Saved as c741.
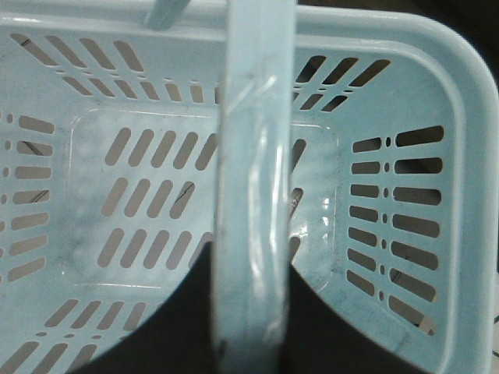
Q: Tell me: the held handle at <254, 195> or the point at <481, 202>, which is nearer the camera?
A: The held handle at <254, 195>.
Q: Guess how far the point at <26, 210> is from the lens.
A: 26.5 centimetres.
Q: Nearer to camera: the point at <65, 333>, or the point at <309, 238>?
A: The point at <65, 333>.
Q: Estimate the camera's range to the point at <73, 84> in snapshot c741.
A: 26.3 centimetres.
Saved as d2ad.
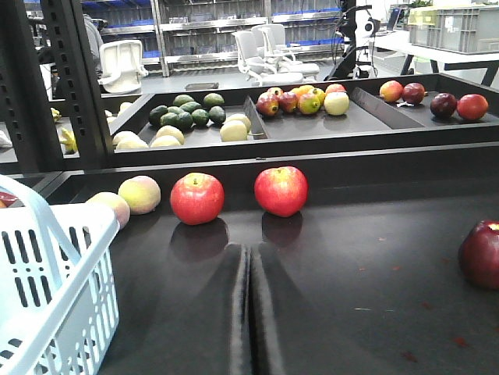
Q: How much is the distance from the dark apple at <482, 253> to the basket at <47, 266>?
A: 47.6 centimetres.
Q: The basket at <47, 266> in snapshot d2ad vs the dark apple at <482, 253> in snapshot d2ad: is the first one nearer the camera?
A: Yes.
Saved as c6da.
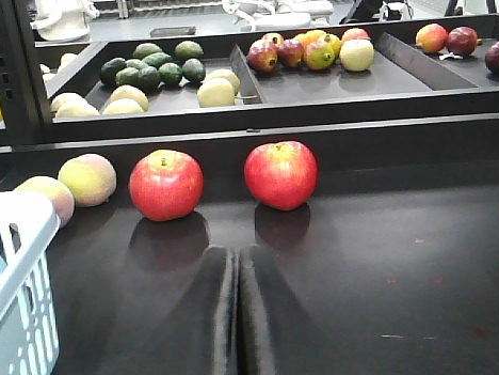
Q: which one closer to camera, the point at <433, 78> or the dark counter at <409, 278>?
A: The dark counter at <409, 278>.
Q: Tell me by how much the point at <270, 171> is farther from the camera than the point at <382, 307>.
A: 14.9 centimetres.
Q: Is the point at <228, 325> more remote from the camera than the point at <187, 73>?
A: No.
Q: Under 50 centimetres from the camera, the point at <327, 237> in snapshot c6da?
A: No.
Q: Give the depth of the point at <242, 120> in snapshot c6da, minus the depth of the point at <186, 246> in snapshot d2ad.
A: 24.6 centimetres.
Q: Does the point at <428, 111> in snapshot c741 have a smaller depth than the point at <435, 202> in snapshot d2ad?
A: Yes.
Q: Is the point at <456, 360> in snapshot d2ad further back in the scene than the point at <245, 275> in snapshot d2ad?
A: Yes.
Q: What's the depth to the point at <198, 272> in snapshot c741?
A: 9.0 centimetres.
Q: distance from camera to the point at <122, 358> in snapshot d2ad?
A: 44.0 centimetres.
